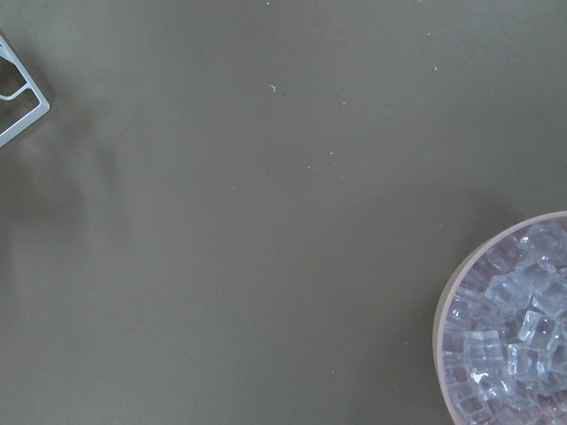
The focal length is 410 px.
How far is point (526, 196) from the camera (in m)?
0.38
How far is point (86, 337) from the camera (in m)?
0.39
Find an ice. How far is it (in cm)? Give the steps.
Location: (540, 331)
Edges: (523, 324), (555, 340)
Apparent size = sqrt((555 - 523)^2 + (340 - 324)^2) = 36 px
Actual size ≈ 2.7 cm
Distance from the camera = focal length * actual size / apparent size = 410 * 2.7 / 36 = 30.8 cm
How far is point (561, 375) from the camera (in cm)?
30.8
